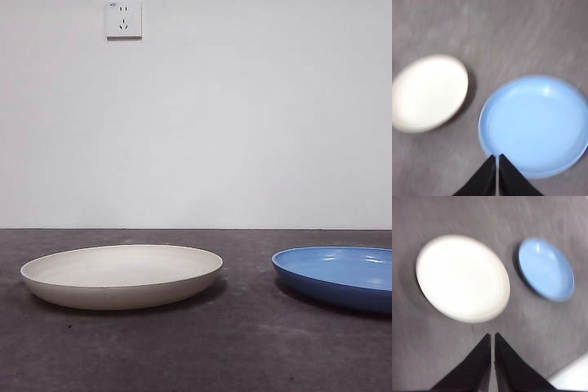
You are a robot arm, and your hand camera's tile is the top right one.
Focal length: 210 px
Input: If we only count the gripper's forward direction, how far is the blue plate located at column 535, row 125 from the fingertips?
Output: 25.3 centimeters
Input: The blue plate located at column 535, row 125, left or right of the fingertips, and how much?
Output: right 7.4 centimeters
